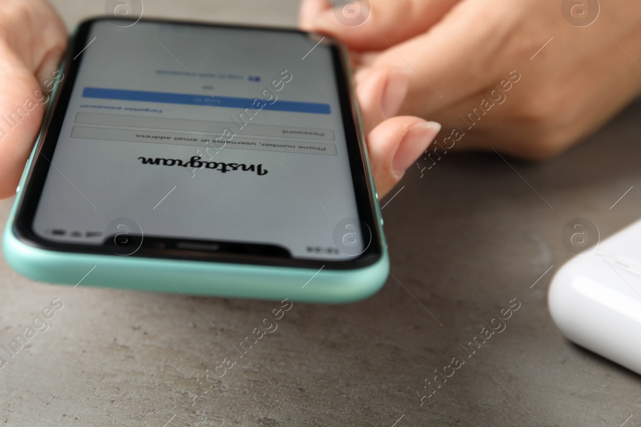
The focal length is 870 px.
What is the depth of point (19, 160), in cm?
19.5
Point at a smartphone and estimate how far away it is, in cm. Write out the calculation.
Position in the image: (201, 168)
Edges: (33, 154), (373, 184)
Apparent span = sqrt((373 - 33)^2 + (184 - 154)^2) = 341 px
Physical span: about 7.6 cm
Distance from the camera = focal length * physical span / apparent span = 870 * 7.6 / 341 = 19.4 cm
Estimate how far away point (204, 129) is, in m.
0.208
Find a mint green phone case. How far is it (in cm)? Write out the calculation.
Position in the image: (197, 270)
Edges: (5, 251), (388, 273)
Apparent span = sqrt((388 - 5)^2 + (273 - 251)^2) = 384 px
Physical span: about 7.6 cm
Distance from the camera = focal length * physical span / apparent span = 870 * 7.6 / 384 = 17.2 cm
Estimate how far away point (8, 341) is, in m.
0.194
